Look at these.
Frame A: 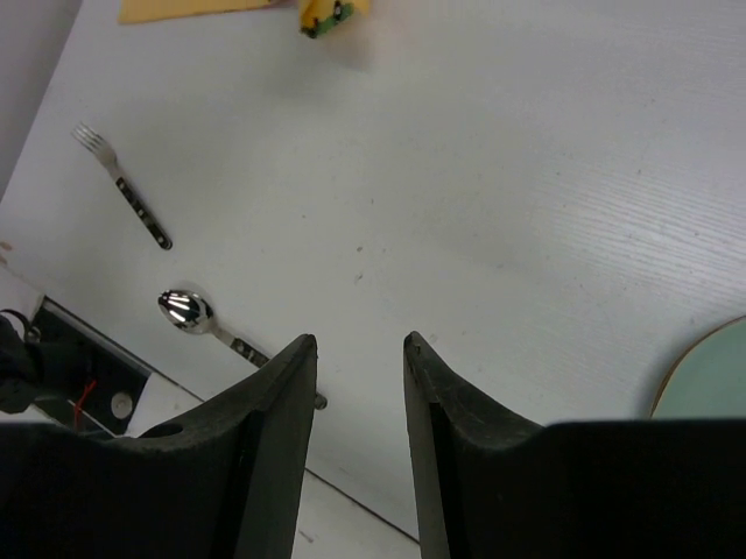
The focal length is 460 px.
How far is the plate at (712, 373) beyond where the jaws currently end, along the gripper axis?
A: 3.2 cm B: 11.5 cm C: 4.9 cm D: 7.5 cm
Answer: D: 7.5 cm
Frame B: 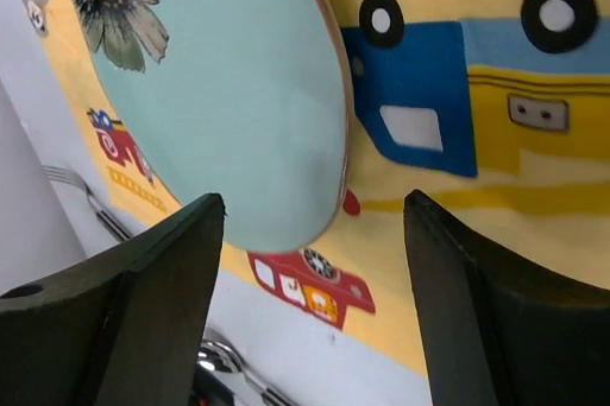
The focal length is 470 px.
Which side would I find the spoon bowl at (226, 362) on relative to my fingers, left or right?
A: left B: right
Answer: A: left
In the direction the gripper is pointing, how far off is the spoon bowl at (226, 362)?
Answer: 3.0 cm
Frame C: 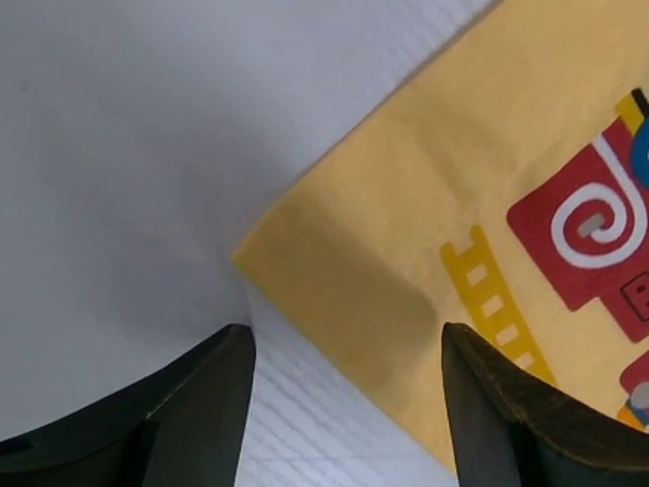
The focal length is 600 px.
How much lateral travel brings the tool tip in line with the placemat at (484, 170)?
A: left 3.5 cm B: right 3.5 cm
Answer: B: right 3.5 cm
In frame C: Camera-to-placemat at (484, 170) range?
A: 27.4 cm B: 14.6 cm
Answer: B: 14.6 cm
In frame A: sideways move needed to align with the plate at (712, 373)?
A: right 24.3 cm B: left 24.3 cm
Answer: A: right 24.3 cm
